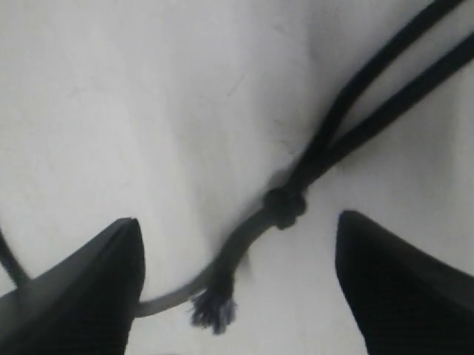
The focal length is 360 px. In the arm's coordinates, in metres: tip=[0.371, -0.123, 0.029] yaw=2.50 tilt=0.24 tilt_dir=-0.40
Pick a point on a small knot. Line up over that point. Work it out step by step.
Small knot: pixel (283, 208)
Going straight down, the gripper lands at: (266, 182)
Offset right in the image: about 0.009 m
Offset up in the image: about -0.009 m
Image right, in the arm's axes = (cos(yaw), sin(yaw)) = (cos(2.50), sin(2.50)) = (-0.801, 0.598)
Image up, in the arm's axes = (-sin(yaw), cos(yaw)) = (-0.598, -0.801)
Move = offset right * image right + offset up * image up = 0.009 * (-0.801, 0.598) + (-0.009) * (-0.598, -0.801) = (-0.002, 0.013) m
New position = tip + move = (0.371, -0.123) + (-0.002, 0.013) = (0.369, -0.110) m
Distance to move = sqrt((-0.002)^2 + 0.013^2) = 0.013 m
Already lined up (within 0.02 m)? 0.013 < 0.02, so yes
